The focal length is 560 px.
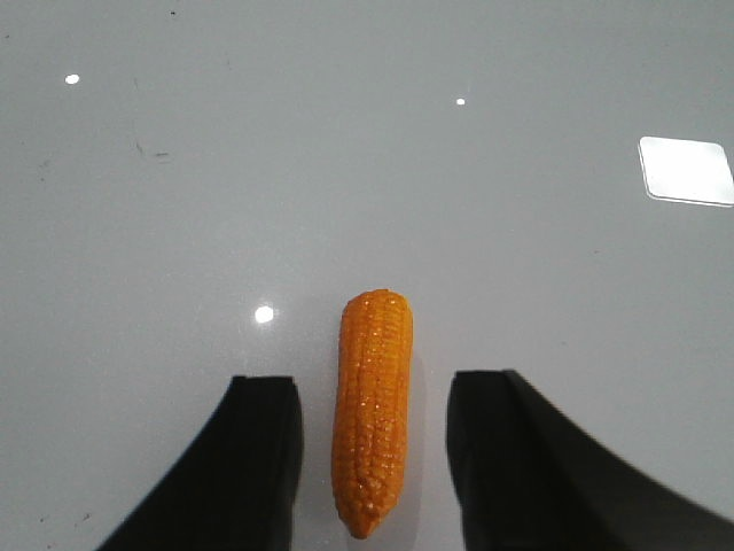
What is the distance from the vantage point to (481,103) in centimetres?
51.5

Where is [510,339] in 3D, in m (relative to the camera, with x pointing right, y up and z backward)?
(0.096, -0.050, -0.370)

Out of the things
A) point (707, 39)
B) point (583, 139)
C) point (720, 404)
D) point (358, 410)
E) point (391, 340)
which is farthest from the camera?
point (707, 39)

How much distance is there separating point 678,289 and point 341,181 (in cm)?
25.7

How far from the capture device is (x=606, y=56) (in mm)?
559

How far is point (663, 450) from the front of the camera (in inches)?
12.88

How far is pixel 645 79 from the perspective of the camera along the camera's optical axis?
53.6 cm

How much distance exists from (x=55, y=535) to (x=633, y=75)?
0.580 metres

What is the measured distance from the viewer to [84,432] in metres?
0.331

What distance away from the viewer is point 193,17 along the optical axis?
597mm

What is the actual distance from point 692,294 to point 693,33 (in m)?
0.340

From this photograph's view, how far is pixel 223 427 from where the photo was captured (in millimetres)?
97

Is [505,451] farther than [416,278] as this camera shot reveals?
No

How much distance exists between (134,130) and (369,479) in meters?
0.364

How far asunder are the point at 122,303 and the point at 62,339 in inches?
1.62

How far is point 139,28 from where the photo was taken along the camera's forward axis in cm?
58.5

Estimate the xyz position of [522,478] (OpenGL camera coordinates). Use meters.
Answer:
(0.024, -0.032, -0.085)

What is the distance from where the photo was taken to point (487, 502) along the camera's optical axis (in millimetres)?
82

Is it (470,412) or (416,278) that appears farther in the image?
(416,278)

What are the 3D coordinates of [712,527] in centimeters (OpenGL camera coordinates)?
(4.3, -3.2, -7.0)

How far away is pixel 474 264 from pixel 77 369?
0.888 ft

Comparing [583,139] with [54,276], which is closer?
[54,276]

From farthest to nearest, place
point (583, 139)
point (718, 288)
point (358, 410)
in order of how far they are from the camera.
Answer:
1. point (583, 139)
2. point (718, 288)
3. point (358, 410)
